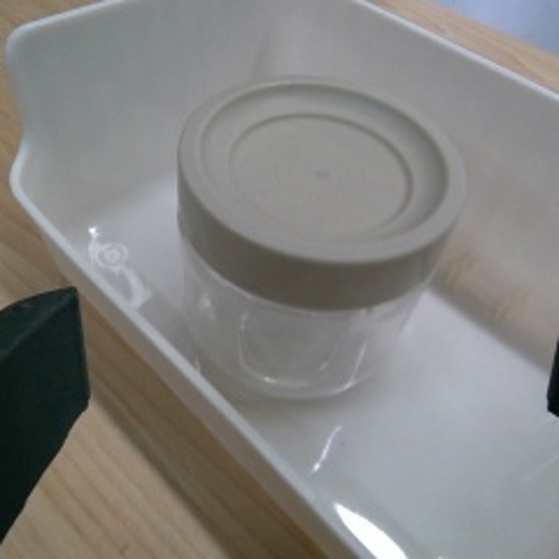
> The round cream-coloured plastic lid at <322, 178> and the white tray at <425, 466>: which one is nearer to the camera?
the round cream-coloured plastic lid
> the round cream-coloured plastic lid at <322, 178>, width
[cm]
7.2 centimeters
